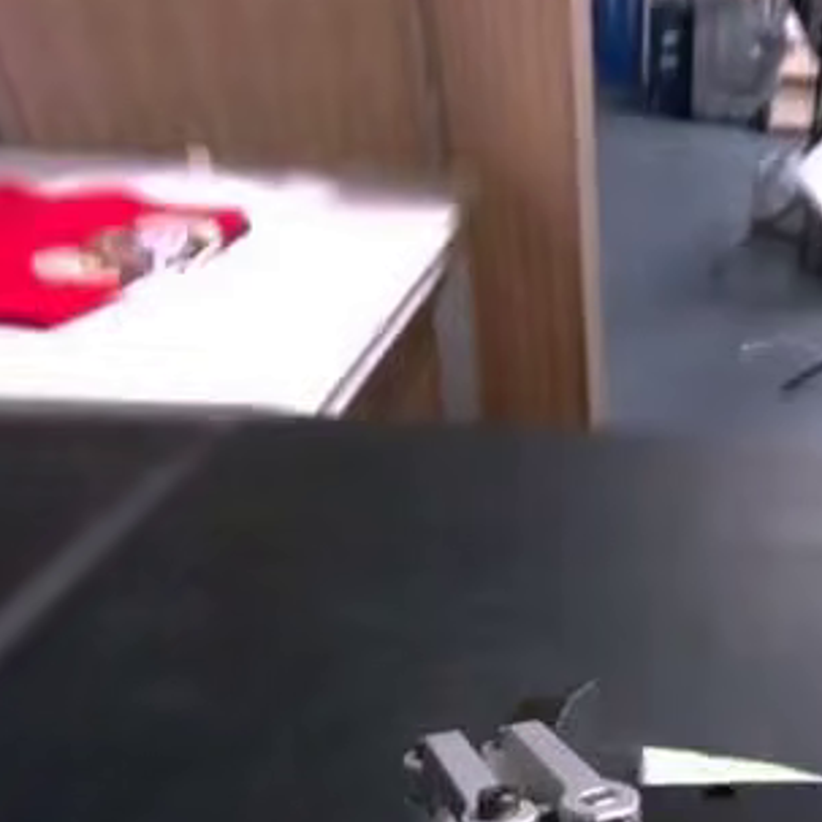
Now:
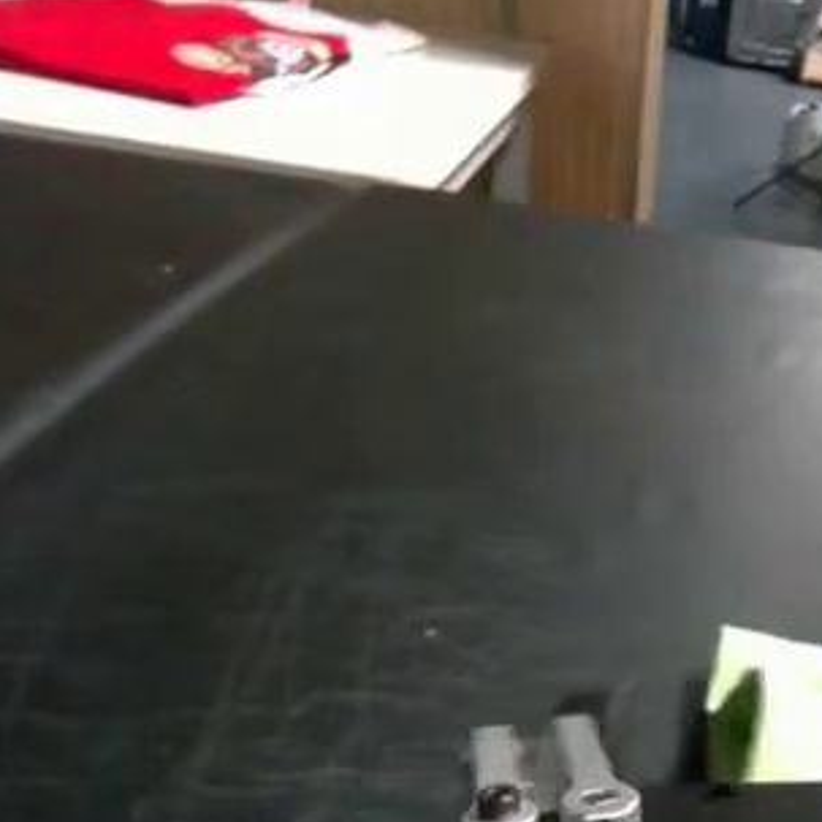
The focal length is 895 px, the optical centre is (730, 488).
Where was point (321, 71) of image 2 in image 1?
[211, 253]
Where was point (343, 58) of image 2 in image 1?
[239, 231]
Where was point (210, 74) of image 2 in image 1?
[71, 286]
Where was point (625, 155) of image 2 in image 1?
[569, 282]
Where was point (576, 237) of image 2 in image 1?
[478, 463]
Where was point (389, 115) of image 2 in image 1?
[286, 297]
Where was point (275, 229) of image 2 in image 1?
[105, 513]
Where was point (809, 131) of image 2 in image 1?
[780, 187]
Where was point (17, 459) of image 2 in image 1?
out of view
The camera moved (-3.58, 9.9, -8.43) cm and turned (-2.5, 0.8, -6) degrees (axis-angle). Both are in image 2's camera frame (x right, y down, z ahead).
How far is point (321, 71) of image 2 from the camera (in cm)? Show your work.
In image 1: (211, 253)
Lens distortion: small
Corrected for the turn = (211, 253) rotated by (2.5, -0.8, 6) degrees = (217, 154)
Shift in x = 217 - 321 = -104 px
Pixels from centre = 217 - 730 = -513 px
Depth = (focal length · move right - pixels from centre · move ahead) / shift = (895 · (-3.58) - (-513) · (-8.43)) / (-104) = (-3204.1 - 4324.59) / (-104) = -7528.69 / (-104) = 72.4 cm
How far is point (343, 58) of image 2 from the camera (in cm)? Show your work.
In image 1: (239, 231)
Lens distortion: small
Corrected for the turn = (239, 231) rotated by (2.5, -0.8, 6) degrees = (248, 134)
Shift in x = 248 - 343 = -95 px
Pixels from centre = 248 - 730 = -482 px
Depth = (focal length · move right - pixels from centre · move ahead) / shift = (895 · (-3.58) - (-482) · (-8.43)) / (-95) = (-3204.1 - 4063.26) / (-95) = -7267.36 / (-95) = 76.5 cm
